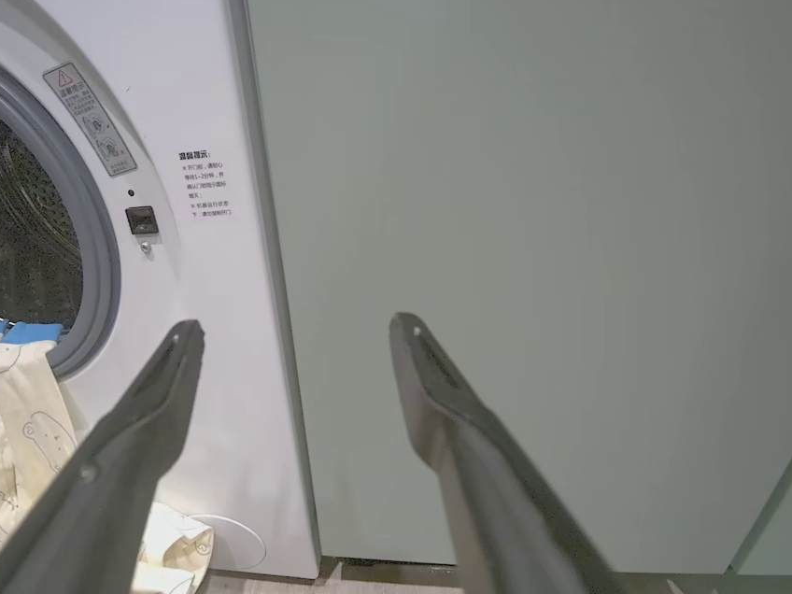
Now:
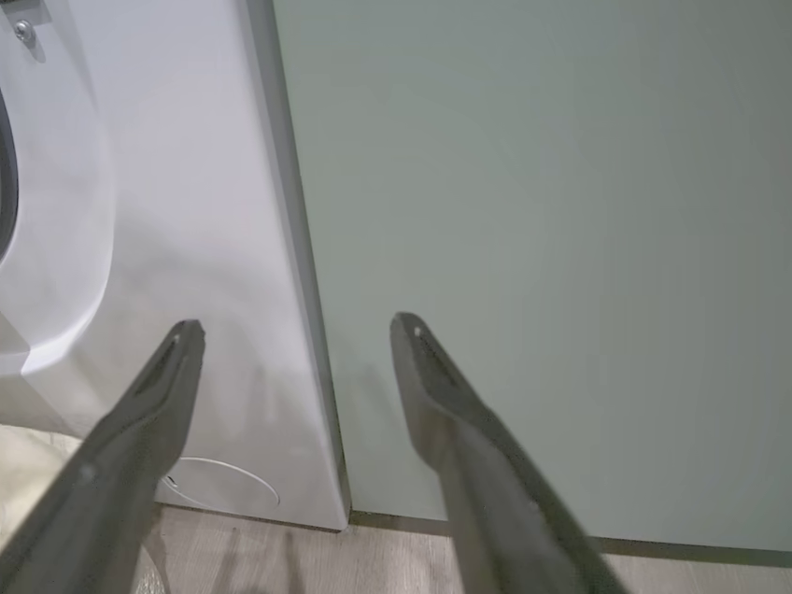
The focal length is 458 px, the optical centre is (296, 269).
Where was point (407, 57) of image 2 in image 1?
[342, 276]
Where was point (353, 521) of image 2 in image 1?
[322, 572]
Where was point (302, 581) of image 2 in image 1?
out of view
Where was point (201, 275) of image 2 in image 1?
[228, 377]
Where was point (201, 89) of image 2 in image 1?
[242, 283]
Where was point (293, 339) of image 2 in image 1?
[282, 418]
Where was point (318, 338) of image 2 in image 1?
[298, 417]
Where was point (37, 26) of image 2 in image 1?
[153, 245]
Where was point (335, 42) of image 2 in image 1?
[309, 268]
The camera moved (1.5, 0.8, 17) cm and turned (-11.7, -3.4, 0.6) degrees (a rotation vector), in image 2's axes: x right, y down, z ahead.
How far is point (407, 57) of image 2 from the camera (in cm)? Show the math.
Same point in image 1: (342, 276)
Lens distortion: small
With the camera's turn undone = (342, 276) rotated by (11.7, 3.4, -0.6) degrees = (370, 180)
Parallax in y = 180 - 57 = 123 px
Pixels from centre = 180 - 269 = -89 px
Depth = (focal length * move down - pixels from centre * move ahead) / parallax = (458 * 0.8 - (-89) * 17) / 123 = (366.4 - (-1513)) / 123 = 1879.4 / 123 = 15.3 cm
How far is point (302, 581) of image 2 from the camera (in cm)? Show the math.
Same point in image 1: out of view, so can't triangulate
Depth by eye ~ 41.4 cm
